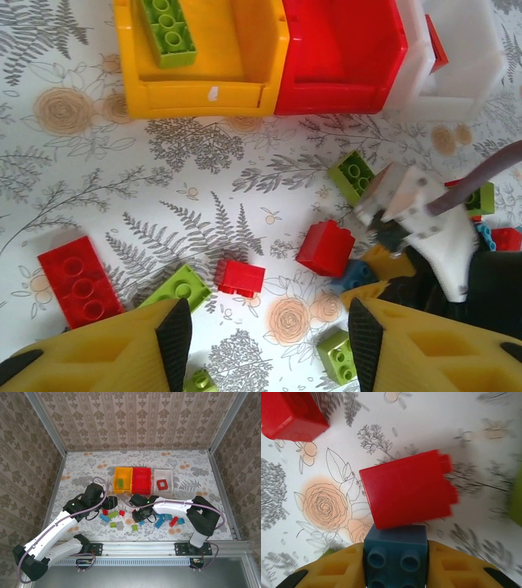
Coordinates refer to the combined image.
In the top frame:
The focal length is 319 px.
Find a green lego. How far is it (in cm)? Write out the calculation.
Pixel: (167, 31)
Endpoints: (150, 37), (188, 25)
Size in the image = √((188 − 150)² + (37 − 25)²) = 40 px
Actual size ≈ 3.4 cm
Distance = focal length × actual size / size in the image = 319 × 3.4 / 40 = 27.1 cm
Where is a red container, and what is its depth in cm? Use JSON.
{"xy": [326, 98], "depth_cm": 29.1}
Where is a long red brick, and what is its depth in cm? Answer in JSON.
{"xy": [80, 286], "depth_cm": 21.0}
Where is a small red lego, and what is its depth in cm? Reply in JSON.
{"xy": [240, 277], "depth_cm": 24.0}
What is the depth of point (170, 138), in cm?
27.2
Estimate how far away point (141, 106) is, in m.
0.233
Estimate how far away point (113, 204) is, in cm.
24.7
